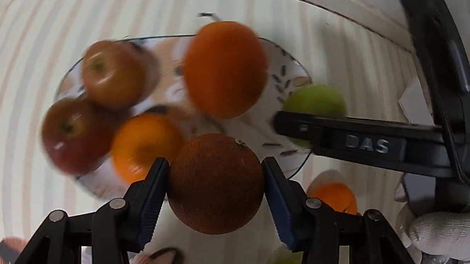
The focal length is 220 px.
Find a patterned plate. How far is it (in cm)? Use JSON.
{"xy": [252, 127], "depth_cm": 22.5}
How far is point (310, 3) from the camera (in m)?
0.31
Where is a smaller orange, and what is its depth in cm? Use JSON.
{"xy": [148, 136], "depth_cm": 15.6}
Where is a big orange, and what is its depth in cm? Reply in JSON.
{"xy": [225, 65], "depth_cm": 15.8}
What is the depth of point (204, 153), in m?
0.10
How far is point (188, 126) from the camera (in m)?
0.21
